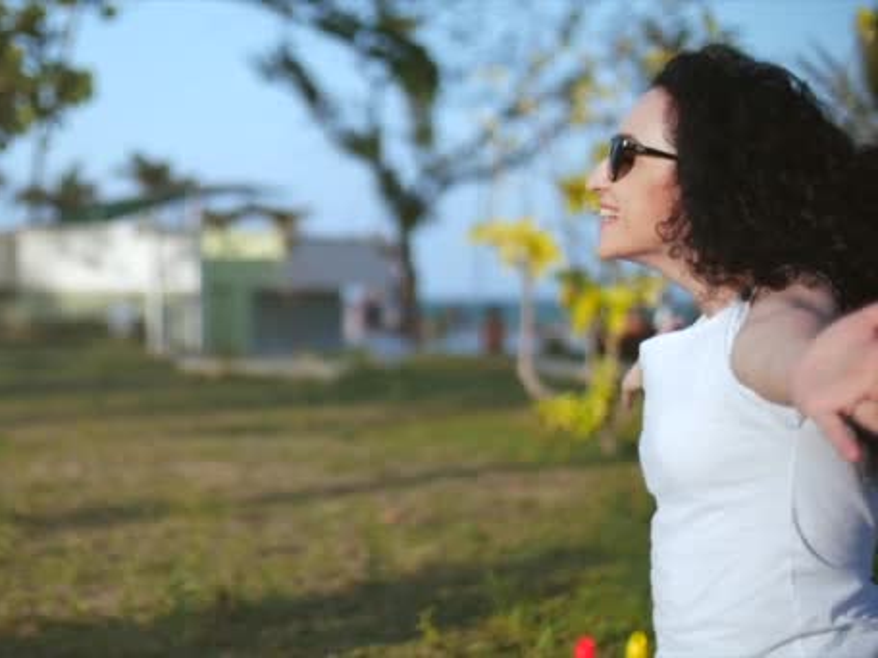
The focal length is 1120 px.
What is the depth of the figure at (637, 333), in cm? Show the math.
Endpoints: (647, 309), (628, 364)
Physical span ≈ 37.8 cm
Span in the image = sqrt((647 - 628)^2 + (364 - 309)^2) = 58 px
Distance = focal length * physical span / span in the image = 1120 * 37.8 / 58 = 729.9 cm
